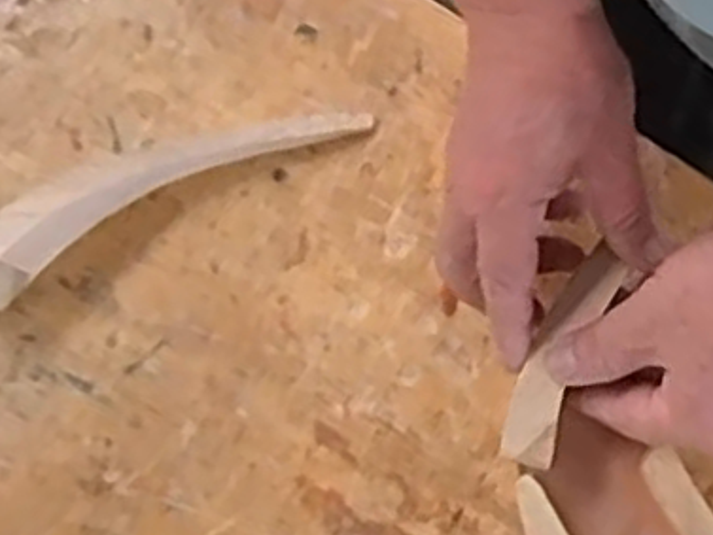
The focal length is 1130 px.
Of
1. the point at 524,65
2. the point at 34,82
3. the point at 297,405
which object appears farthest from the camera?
the point at 34,82

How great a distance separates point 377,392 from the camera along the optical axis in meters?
0.55

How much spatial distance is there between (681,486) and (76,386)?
289 mm

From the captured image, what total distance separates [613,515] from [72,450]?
9.99 inches

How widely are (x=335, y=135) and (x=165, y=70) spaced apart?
0.314ft

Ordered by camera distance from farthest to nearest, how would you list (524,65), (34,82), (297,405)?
(34,82), (297,405), (524,65)

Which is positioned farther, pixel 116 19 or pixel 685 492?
pixel 116 19

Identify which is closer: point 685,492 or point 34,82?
point 685,492

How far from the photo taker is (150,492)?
1.821ft

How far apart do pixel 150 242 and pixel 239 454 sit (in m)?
0.11

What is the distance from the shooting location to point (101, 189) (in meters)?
0.56

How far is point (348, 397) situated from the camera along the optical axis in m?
0.55

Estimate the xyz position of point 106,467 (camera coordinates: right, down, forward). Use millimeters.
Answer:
(-112, 93, 563)

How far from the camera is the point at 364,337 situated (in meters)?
0.56

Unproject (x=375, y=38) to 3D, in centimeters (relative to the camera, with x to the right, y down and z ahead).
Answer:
(1.0, -11.7, 58.4)

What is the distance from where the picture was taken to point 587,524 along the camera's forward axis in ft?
1.65

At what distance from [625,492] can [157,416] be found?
0.726 feet

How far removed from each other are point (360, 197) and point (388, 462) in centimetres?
12.9

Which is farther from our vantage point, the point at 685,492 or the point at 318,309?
the point at 318,309

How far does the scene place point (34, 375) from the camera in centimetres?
57.7

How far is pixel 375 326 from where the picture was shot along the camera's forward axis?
556 millimetres

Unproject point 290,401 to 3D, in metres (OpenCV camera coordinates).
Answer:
(-0.029, 0.063, 0.554)

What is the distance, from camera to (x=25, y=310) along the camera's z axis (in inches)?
22.96
